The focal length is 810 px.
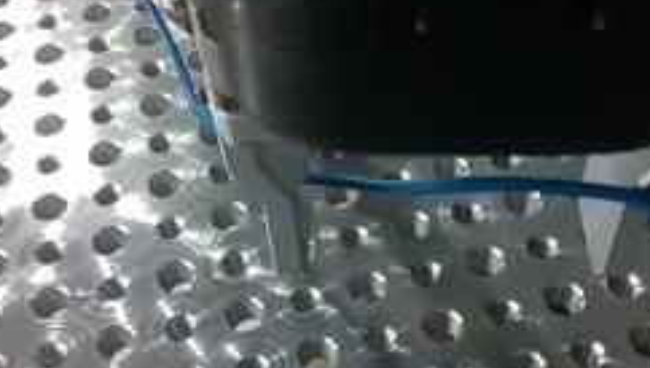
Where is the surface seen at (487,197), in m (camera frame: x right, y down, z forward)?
(0.040, 0.003, 0.198)

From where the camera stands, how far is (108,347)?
0.184m

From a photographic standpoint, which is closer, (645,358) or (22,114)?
(645,358)

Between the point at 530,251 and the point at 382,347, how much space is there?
4.3cm

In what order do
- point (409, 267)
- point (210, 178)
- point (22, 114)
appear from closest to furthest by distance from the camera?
point (409, 267)
point (210, 178)
point (22, 114)

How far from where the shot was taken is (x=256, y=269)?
193mm

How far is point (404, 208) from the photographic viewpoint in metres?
0.199

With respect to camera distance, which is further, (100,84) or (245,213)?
(100,84)

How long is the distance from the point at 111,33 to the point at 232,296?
0.101 m

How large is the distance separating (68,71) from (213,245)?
0.256ft

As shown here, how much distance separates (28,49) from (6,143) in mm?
36

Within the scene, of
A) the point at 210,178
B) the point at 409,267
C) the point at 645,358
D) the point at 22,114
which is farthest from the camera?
the point at 22,114

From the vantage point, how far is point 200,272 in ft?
0.636

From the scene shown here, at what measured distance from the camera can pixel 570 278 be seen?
0.182m

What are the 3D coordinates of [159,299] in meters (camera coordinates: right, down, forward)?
(-0.038, 0.027, 0.190)

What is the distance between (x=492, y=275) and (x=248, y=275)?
0.187 ft

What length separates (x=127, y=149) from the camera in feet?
0.722

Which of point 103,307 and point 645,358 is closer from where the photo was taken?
point 645,358

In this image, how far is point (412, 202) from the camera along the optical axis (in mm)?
200

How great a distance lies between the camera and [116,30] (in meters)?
0.249

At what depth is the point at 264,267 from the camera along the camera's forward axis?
193 mm

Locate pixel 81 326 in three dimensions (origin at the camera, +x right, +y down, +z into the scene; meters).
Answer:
(-0.055, 0.032, 0.188)
